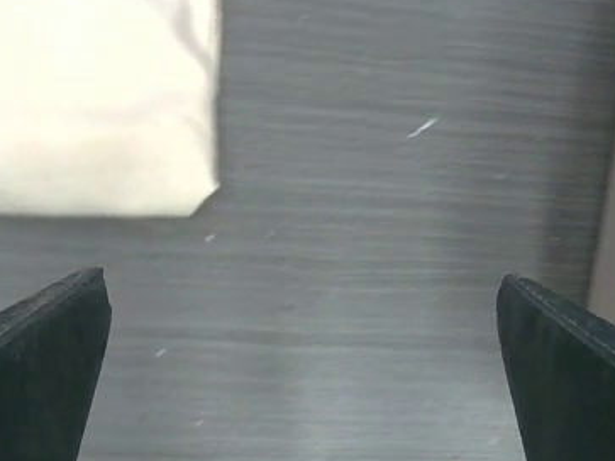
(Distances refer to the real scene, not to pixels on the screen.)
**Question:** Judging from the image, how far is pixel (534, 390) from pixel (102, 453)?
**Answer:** Roughly 30.0 cm in a straight line.

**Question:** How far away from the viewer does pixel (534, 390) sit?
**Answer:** I'd estimate 12.6 cm.

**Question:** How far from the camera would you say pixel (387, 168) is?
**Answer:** Somewhere near 43.1 cm.

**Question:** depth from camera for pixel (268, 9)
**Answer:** Maybe 44.9 cm.

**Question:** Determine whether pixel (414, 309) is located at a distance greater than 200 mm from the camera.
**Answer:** Yes.

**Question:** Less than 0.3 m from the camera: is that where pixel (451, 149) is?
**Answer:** No.

